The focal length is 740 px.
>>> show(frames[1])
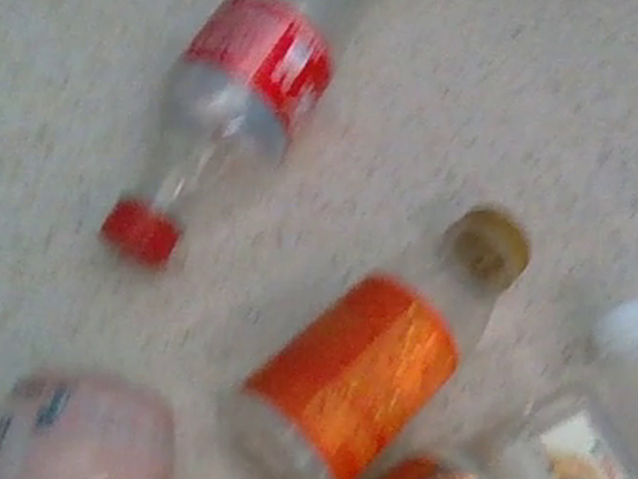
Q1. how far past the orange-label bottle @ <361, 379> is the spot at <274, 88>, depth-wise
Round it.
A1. 6 centimetres

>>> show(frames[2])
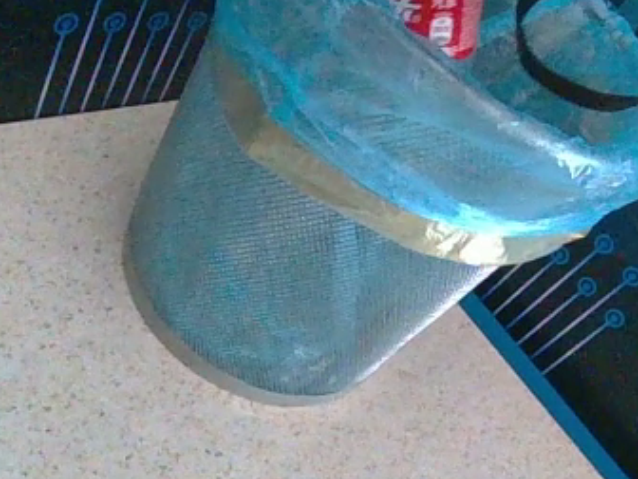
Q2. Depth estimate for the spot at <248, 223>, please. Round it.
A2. 41 centimetres

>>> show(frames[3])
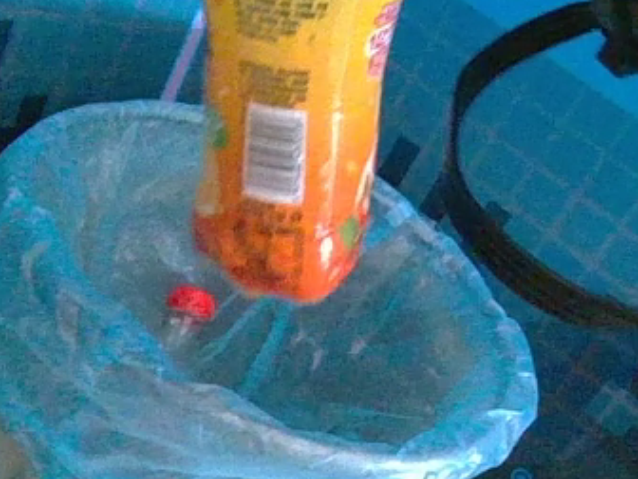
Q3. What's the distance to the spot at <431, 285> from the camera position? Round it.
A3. 44 centimetres

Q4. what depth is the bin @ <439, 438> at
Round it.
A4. 30 centimetres

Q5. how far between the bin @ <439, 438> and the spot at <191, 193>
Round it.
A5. 23 centimetres

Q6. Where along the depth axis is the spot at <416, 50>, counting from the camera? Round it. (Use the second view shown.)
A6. 30 centimetres

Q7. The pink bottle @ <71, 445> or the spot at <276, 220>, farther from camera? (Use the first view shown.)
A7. the spot at <276, 220>

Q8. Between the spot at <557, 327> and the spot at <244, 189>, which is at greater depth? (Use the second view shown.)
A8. the spot at <557, 327>

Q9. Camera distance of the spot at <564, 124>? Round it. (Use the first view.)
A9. 42 centimetres

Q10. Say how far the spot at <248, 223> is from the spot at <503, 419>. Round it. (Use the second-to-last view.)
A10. 32 centimetres

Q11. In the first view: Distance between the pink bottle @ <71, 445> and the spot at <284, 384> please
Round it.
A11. 7 centimetres

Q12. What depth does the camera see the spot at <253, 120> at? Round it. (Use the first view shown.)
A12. 34 centimetres

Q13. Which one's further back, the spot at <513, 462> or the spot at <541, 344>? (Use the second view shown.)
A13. the spot at <541, 344>

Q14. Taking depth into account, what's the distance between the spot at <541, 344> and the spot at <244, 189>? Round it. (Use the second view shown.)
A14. 40 centimetres

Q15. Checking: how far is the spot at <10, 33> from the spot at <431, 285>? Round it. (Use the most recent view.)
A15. 27 centimetres

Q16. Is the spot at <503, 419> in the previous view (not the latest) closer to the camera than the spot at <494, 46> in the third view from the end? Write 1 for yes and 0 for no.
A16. 0

